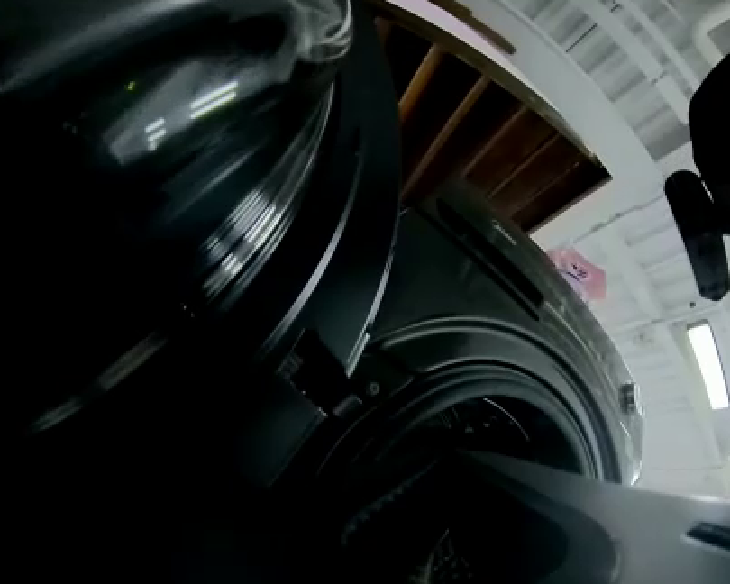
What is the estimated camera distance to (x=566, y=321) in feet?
0.98

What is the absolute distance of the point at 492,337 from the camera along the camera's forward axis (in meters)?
0.26

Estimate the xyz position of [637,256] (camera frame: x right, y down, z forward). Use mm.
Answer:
(1860, -305, 1303)

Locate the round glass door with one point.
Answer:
(130, 166)

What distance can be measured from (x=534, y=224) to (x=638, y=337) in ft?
4.58

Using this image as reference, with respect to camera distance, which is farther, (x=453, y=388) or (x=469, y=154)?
(x=469, y=154)

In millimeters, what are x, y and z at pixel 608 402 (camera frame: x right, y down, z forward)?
(346, 161, 273)

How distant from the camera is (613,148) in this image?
41.50 inches

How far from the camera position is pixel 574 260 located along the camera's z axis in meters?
0.51

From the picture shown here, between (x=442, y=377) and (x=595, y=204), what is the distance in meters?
1.87

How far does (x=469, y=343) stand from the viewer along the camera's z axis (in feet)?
0.81

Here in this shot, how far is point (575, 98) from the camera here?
1.05 meters

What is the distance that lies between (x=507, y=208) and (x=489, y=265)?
183.9cm

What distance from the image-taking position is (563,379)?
26.6 cm

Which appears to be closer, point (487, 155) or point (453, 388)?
point (453, 388)

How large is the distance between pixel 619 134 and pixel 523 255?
5.197 ft

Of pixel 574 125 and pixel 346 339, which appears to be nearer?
pixel 346 339

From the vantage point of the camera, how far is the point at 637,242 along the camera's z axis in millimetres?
1258
